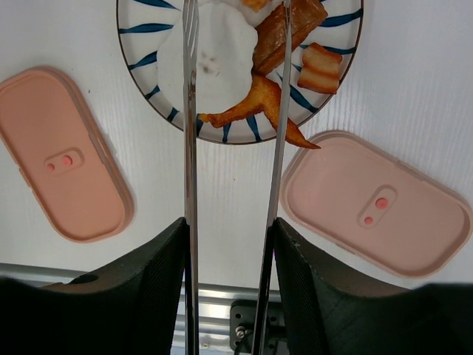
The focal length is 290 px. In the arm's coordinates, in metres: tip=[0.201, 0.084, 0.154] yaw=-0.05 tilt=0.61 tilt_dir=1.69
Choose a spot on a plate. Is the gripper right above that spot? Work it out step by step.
Plate: at (145, 21)
Going straight down, the gripper lands at: (247, 161)
Error right in the picture ≈ -0.093 m
Error up in the picture ≈ 0.125 m
Picture right, in the arm's axes = (cos(yaw), sin(yaw)) = (cos(-0.05), sin(-0.05)) = (0.999, -0.050)
Picture up, in the arm's axes = (-sin(yaw), cos(yaw)) = (0.050, 0.999)
Move = error right × picture right + error up × picture up = -0.093 × (0.999, -0.050) + 0.125 × (0.050, 0.999) = (-0.087, 0.130) m
Target = tip + move = (0.201, 0.084) + (-0.087, 0.130) = (0.114, 0.214) m
Distance to move = √((-0.087)² + 0.130²) = 0.156 m
Lined up (within 0.02 m)? 0.156 ≥ 0.02, so no
